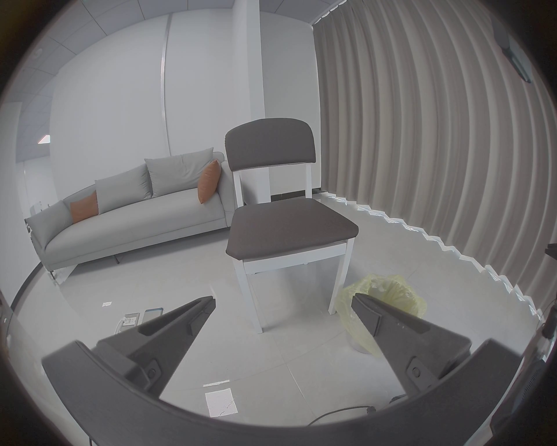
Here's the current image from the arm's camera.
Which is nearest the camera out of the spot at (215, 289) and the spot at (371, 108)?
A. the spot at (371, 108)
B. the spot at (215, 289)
B
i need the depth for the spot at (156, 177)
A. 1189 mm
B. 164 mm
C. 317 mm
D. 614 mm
A
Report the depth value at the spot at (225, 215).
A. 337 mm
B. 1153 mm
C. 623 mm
B
